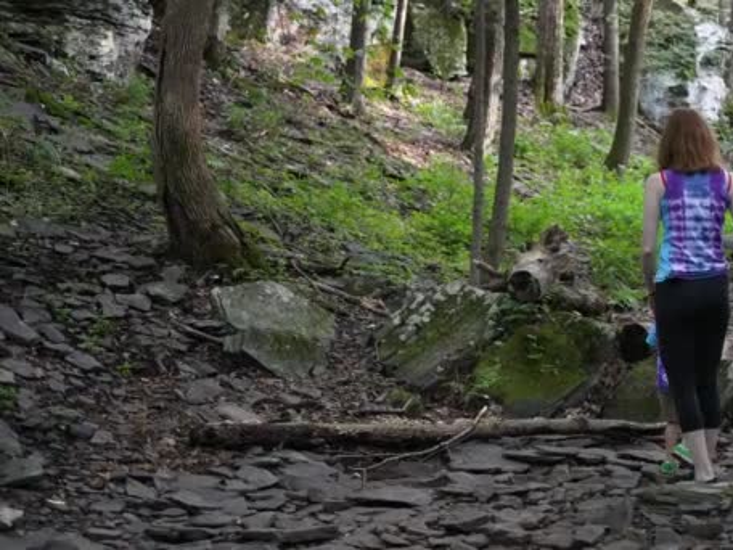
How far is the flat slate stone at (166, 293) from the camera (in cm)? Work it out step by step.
Endpoints: (143, 288), (186, 294)
Real span ≈ 35.3 cm
Span in pixels = √((186 - 143)² + (294 - 288)²) = 43 px
Focal length ≈ 990 px
Depth = focal length × real span / span in pixels = 990 × 35.3 / 43 = 812.7 cm
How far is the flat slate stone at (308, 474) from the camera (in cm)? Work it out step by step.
Endpoints: (281, 473), (334, 473)
Real span ≈ 31.1 cm
Span in pixels = 334 - 281 = 53 px
Depth = focal length × real span / span in pixels = 990 × 31.1 / 53 = 580.9 cm
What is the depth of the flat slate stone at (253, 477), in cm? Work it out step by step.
Endpoints: (234, 479), (278, 479)
Real span ≈ 25.1 cm
Span in pixels = 278 - 234 = 44 px
Depth = focal length × real span / span in pixels = 990 × 25.1 / 44 = 564.8 cm
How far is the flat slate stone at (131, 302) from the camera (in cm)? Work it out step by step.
Endpoints: (115, 295), (151, 306)
Real span ≈ 29.4 cm
Span in pixels = √((151 - 115)² + (306 - 295)²) = 38 px
Depth = focal length × real span / span in pixels = 990 × 29.4 / 38 = 765.9 cm
